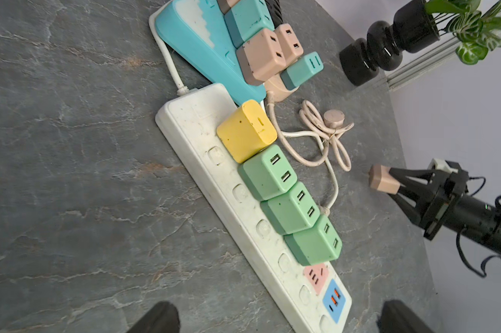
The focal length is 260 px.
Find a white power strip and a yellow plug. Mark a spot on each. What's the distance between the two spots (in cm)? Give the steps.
White power strip: at (191, 116), depth ≈ 24.1 cm
Yellow plug: at (247, 132), depth ≈ 23.5 cm
Gap in the image plane ≈ 5.5 cm
Depth gap = 24.1 - 23.5 = 0.6 cm
Distance = √(gap in the image plane² + depth gap²) = √(5.5² + 0.6²) = 5.5 cm
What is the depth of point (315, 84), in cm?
47.8
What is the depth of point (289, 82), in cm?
35.5
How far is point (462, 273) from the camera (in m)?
0.62
